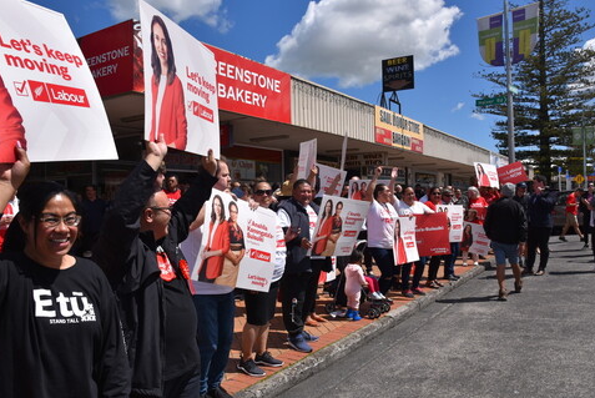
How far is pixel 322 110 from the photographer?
1331 centimetres

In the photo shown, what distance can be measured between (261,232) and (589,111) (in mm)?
35881

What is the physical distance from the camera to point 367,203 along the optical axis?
21.5 ft

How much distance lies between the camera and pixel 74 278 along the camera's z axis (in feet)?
6.03

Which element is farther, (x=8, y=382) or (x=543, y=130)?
(x=543, y=130)

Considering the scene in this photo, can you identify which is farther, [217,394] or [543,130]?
[543,130]

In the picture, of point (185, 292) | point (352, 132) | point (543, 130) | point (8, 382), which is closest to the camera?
point (8, 382)

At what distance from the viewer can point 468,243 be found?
11.3m

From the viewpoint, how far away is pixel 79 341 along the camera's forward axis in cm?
177

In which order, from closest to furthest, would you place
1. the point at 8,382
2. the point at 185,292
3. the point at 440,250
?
the point at 8,382
the point at 185,292
the point at 440,250

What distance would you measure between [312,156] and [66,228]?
5.11 m

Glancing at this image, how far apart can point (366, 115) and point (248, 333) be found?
39.7ft

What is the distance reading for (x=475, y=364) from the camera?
503 centimetres

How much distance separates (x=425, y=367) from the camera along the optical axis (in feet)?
16.4

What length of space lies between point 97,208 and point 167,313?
7445 mm

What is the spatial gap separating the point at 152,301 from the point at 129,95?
668cm

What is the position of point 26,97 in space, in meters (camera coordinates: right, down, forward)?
(-1.12, -0.42, 2.04)

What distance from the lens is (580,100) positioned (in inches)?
1317

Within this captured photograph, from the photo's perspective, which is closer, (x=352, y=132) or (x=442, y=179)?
(x=352, y=132)

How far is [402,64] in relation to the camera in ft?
83.5

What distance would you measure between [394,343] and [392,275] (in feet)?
6.33

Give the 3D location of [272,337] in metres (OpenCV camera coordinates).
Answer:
(-0.29, 1.59, 5.89)

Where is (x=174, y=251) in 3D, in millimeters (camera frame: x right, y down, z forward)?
(-659, 279, 2695)
